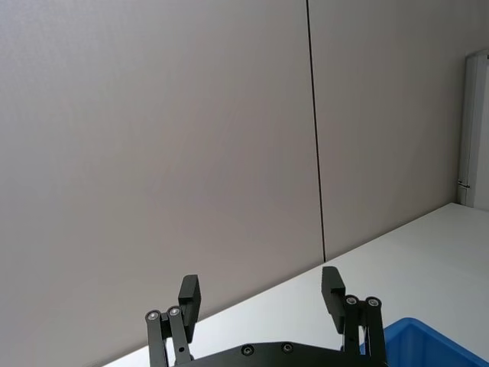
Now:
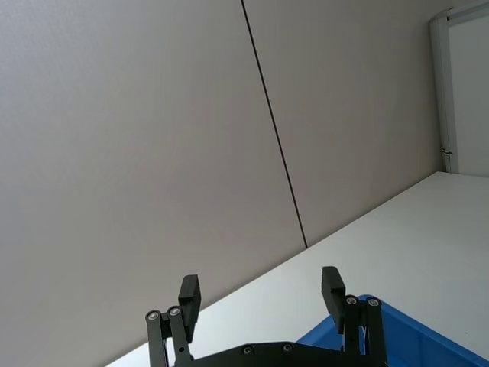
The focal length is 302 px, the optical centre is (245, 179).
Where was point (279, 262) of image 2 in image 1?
[297, 272]
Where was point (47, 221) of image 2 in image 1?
[82, 197]
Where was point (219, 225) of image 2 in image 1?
[248, 227]
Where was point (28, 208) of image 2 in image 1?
[66, 181]
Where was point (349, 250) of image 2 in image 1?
[369, 269]
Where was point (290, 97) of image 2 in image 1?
[334, 108]
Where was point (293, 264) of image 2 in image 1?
[311, 276]
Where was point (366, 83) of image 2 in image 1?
[403, 107]
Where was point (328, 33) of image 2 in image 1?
[378, 51]
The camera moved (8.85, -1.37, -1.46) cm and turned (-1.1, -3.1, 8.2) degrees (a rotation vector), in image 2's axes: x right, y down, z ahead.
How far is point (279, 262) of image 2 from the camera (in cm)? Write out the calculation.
Same point in image 1: (297, 272)
Lens distortion: small
With the camera's turn undone = (297, 272) rotated by (1.1, 3.1, -8.2) degrees = (326, 257)
Shift in x = 326 − 279 = 47 px
Pixels from centre = 326 − 245 = 81 px
Depth = (focal length × move right − pixels from centre × move ahead) ÷ shift = (302 × 8.85 − 81 × (-1.46)) ÷ 47 = (2672.7 − (-118.26)) ÷ 47 = 2790.96 ÷ 47 = 59.4 cm
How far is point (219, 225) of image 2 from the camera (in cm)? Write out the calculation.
Same point in image 1: (248, 227)
Lens distortion: small
With the camera's turn undone = (248, 227) rotated by (1.1, 3.1, -8.2) degrees = (271, 219)
Shift in x = 271 − 219 = 52 px
Pixels from centre = 271 − 245 = 26 px
Depth = (focal length × move right − pixels from centre × move ahead) ÷ shift = (302 × 8.85 − 26 × (-1.46)) ÷ 52 = (2672.7 − (-37.96)) ÷ 52 = 2710.66 ÷ 52 = 52.1 cm
